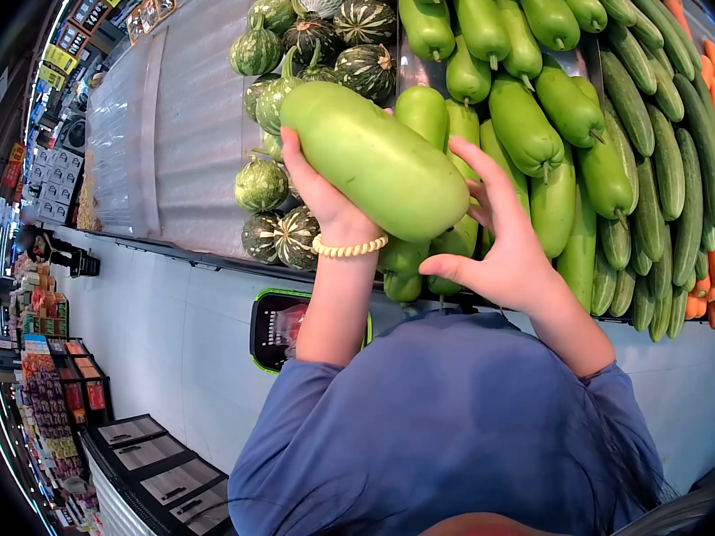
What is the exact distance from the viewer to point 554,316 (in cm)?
17.8

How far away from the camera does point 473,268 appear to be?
0.181 meters

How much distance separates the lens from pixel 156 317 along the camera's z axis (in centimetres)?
202.4

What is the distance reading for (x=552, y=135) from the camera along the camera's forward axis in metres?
0.225

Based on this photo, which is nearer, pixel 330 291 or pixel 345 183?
pixel 345 183

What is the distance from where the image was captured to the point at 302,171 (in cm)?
21.8

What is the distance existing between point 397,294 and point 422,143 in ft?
0.860

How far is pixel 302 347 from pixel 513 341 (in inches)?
9.83

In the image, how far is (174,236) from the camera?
0.716 meters

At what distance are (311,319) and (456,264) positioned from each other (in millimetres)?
192

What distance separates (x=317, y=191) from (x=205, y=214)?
0.577 meters

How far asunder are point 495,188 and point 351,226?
12.4 cm

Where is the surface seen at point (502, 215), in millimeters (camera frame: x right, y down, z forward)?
(98, -35, 167)

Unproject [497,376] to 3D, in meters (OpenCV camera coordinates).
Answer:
(0.121, 0.095, 0.204)

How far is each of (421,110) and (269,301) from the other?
42.77 inches

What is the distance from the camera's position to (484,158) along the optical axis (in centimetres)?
15.8

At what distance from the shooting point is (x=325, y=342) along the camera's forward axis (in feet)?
1.000

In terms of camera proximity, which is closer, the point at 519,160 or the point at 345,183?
the point at 345,183

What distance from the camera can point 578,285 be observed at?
30.6cm

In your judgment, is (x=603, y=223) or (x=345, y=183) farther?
(x=603, y=223)

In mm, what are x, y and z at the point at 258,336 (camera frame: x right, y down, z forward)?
(-455, 317, 1185)
